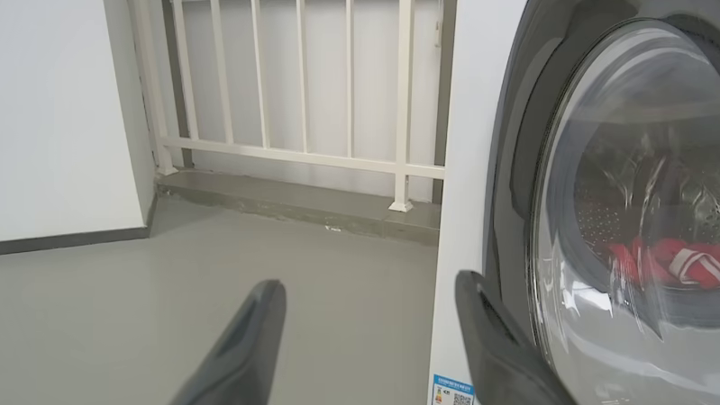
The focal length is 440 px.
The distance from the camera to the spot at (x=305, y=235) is 138.0 cm.
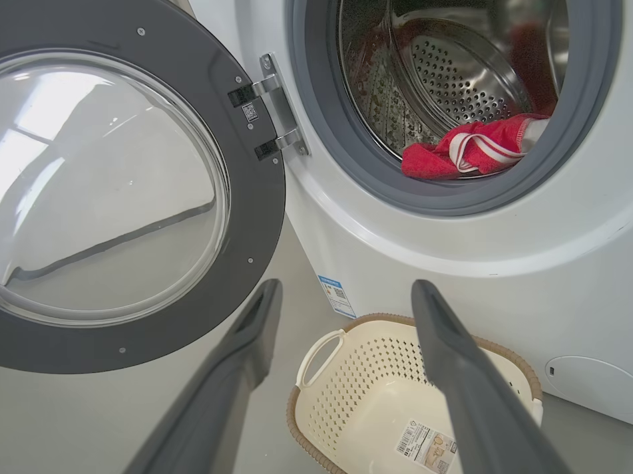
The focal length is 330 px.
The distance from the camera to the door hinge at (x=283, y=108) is 43.5 cm.
